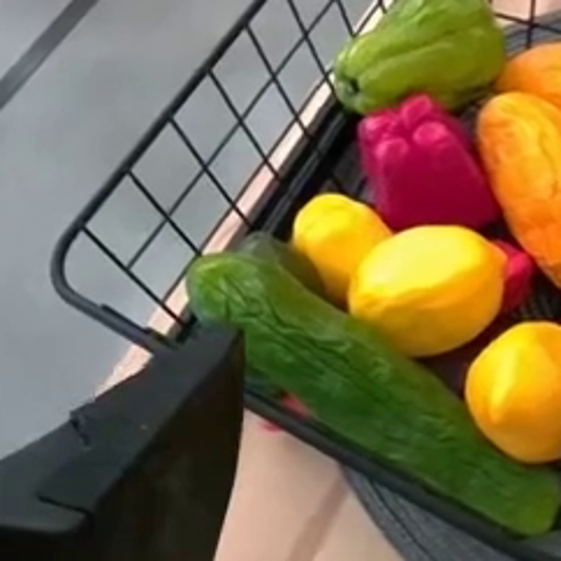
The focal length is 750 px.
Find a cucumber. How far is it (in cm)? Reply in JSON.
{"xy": [367, 390], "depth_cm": 29.3}
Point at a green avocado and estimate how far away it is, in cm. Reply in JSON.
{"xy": [430, 52], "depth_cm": 37.1}
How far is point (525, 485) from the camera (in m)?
0.30
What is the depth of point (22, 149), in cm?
167.6
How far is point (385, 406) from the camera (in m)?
0.29
